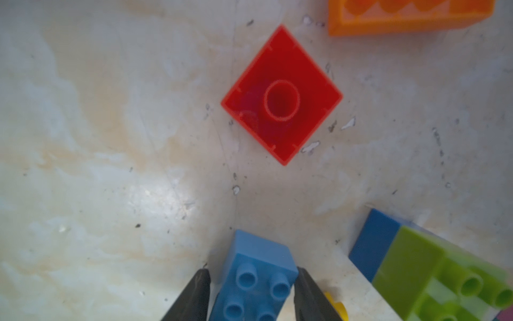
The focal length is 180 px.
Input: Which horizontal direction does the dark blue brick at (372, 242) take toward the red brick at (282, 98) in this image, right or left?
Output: left
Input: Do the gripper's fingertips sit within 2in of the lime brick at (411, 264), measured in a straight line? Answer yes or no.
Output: no
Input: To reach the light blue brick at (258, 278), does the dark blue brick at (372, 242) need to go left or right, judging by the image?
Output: left
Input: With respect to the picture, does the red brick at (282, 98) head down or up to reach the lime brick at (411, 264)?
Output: down
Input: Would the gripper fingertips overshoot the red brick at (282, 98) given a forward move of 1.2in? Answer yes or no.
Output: yes
